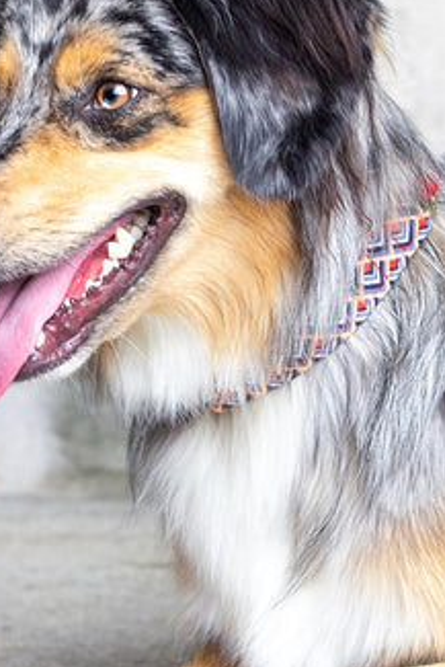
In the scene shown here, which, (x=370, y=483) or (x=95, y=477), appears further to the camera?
(x=95, y=477)

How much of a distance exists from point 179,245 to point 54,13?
51cm

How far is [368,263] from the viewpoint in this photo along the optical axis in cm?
305

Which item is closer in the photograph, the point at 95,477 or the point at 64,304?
the point at 64,304

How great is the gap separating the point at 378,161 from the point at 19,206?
676mm

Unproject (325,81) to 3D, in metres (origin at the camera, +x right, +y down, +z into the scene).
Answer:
(0.18, -0.44, 2.92)

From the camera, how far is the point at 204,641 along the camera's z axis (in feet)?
10.5

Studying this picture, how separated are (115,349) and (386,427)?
20.5 inches

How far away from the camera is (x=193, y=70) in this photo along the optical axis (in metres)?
2.98

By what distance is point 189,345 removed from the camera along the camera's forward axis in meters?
3.02

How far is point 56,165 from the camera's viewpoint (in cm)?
288

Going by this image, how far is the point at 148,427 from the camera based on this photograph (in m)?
3.19

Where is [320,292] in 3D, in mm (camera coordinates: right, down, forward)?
(177, -74, 2998)

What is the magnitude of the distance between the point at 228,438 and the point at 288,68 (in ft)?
2.22

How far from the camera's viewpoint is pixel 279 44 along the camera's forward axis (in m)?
2.92

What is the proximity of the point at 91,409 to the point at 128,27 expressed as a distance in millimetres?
762

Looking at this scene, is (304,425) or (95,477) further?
(95,477)

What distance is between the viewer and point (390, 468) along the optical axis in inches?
116

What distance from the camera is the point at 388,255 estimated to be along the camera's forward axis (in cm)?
306

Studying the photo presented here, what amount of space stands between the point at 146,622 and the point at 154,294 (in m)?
1.42

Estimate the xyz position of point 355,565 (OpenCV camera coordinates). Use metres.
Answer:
(0.24, 0.41, 2.93)
